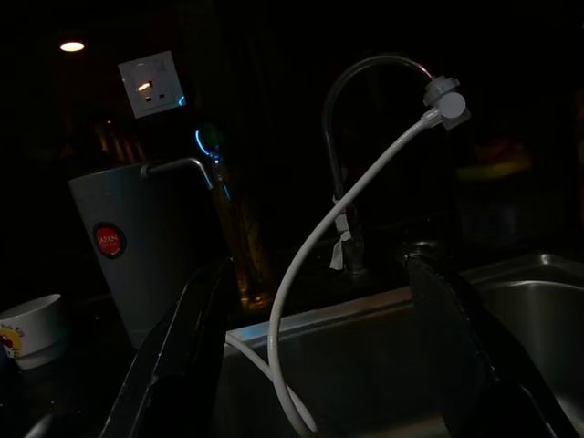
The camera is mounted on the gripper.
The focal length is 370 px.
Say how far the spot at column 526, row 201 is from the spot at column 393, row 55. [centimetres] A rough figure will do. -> 28 cm
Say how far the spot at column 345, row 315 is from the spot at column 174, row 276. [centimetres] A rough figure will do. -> 23 cm
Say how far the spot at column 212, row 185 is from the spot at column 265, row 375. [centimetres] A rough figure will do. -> 26 cm
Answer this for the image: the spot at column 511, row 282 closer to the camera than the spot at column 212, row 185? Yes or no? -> no
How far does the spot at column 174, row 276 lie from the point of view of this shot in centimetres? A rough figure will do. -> 47 cm
